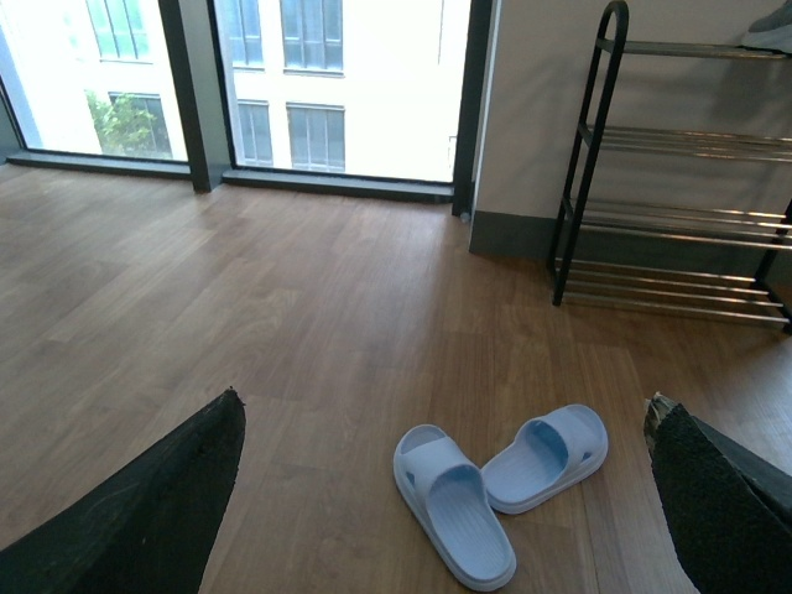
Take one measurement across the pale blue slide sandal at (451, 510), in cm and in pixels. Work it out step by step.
True size: about 9.7 cm
Edge pixels: (423, 529), (485, 490)
Size in pixels = sqrt((485 - 423)^2 + (529 - 490)^2) = 73 px
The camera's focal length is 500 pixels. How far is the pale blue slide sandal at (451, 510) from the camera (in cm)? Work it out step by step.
Depth = focal length * true size / size in pixels = 500 * 9.7 / 73 = 66.4 cm
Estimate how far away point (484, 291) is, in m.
1.131
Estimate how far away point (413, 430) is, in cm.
73.2
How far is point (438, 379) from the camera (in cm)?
87.0
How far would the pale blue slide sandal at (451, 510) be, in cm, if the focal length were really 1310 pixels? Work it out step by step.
Depth = focal length * true size / size in pixels = 1310 * 9.7 / 73 = 174.1 cm
